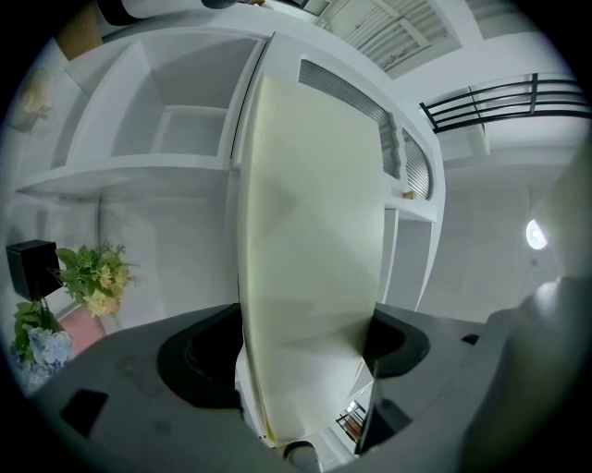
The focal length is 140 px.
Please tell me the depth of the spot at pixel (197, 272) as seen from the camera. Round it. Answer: About 31 cm
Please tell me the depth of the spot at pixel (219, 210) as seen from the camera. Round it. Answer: About 32 cm
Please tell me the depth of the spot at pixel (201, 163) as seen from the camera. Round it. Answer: About 12 cm
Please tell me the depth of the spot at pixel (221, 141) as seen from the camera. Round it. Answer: About 12 cm
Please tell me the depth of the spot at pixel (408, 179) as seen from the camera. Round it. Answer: About 26 cm
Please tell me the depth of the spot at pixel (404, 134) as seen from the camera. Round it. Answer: About 26 cm
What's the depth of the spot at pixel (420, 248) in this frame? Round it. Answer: About 43 cm
